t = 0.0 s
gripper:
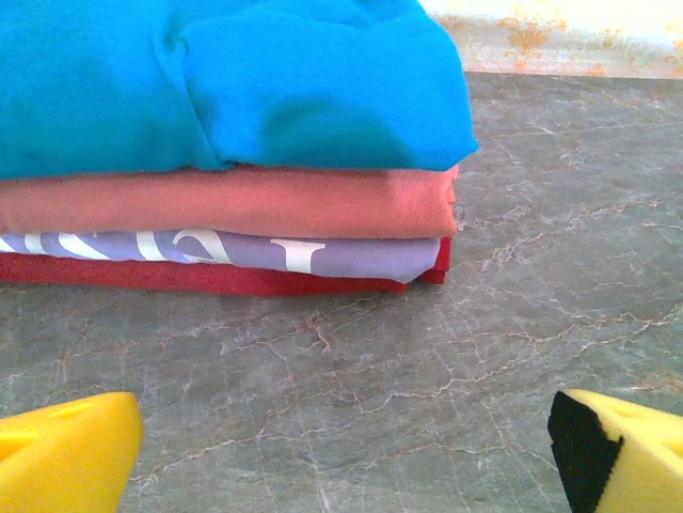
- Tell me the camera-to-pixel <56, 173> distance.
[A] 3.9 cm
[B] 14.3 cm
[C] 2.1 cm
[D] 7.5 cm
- [B] 14.3 cm
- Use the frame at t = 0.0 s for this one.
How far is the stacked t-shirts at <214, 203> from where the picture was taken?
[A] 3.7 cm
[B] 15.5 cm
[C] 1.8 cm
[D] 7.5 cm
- [B] 15.5 cm
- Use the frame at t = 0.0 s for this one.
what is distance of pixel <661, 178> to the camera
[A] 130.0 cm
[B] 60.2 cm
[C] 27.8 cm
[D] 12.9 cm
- [C] 27.8 cm
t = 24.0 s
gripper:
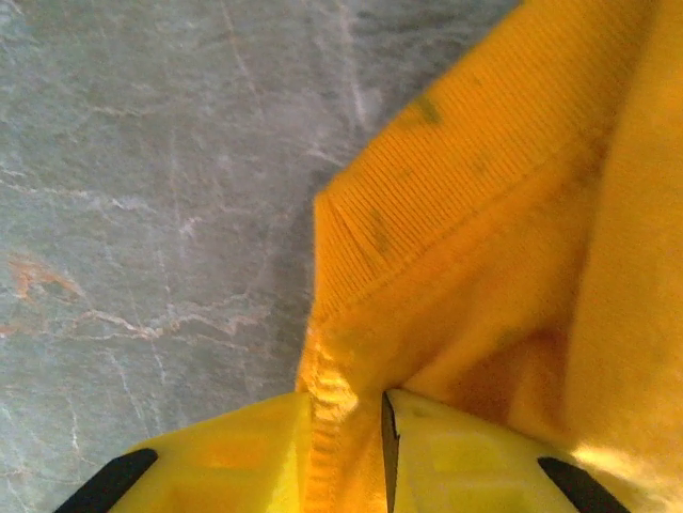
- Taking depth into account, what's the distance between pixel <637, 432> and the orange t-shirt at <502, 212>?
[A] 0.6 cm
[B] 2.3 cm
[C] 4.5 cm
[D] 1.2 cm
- [C] 4.5 cm
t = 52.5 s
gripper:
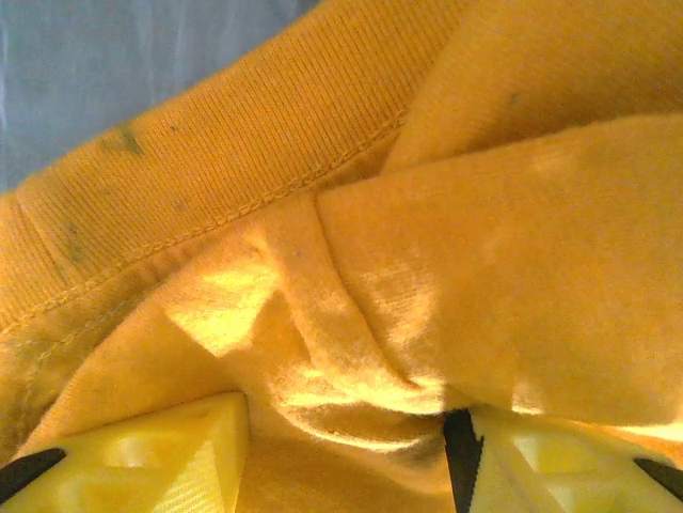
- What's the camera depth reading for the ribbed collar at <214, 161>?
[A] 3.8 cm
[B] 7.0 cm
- [B] 7.0 cm
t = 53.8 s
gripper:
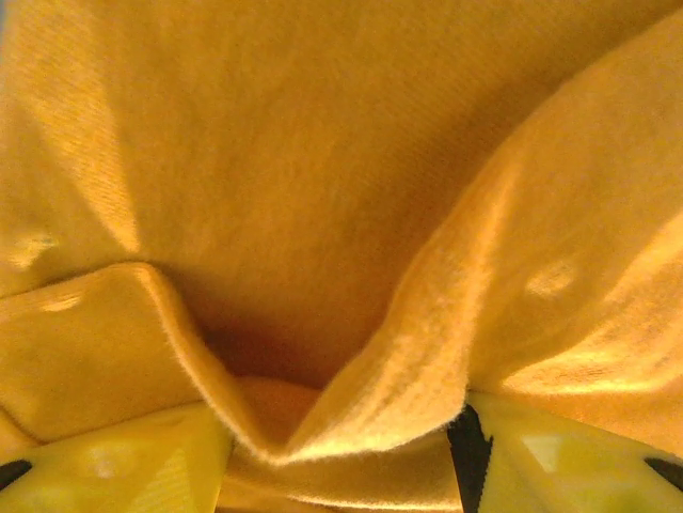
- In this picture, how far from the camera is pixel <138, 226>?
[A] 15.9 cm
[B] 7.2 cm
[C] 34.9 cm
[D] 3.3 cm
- [B] 7.2 cm
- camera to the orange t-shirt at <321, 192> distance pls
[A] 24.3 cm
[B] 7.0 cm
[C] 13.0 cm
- [B] 7.0 cm
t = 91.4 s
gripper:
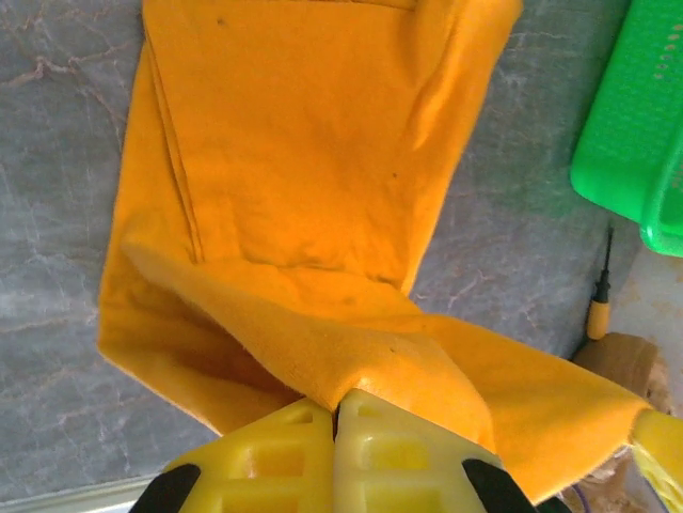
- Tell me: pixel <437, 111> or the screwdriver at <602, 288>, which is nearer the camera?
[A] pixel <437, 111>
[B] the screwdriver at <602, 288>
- [A] pixel <437, 111>
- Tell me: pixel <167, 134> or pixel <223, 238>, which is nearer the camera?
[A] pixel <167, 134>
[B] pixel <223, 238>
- [A] pixel <167, 134>
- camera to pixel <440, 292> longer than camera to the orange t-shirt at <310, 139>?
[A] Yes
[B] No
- [A] Yes
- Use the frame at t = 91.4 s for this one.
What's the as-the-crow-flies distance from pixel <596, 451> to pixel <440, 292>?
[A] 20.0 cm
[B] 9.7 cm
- [A] 20.0 cm
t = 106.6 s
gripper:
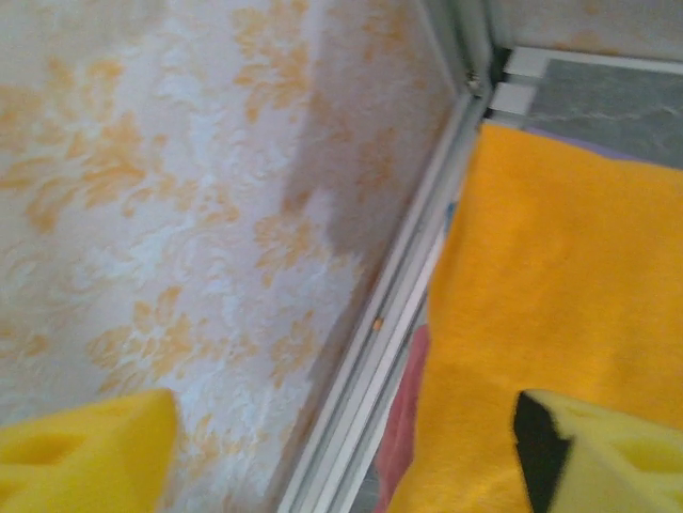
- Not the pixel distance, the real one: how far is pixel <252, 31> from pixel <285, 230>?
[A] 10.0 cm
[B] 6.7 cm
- [A] 10.0 cm
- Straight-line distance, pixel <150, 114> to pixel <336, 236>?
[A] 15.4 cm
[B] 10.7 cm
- [A] 15.4 cm
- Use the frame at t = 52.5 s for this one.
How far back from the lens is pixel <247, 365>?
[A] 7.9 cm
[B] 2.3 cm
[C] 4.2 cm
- [A] 7.9 cm
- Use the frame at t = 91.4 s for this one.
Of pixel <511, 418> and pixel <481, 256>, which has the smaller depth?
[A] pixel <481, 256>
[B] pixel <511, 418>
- [B] pixel <511, 418>
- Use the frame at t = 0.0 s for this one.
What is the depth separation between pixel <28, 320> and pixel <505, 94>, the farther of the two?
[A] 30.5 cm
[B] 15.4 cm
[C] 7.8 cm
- [B] 15.4 cm
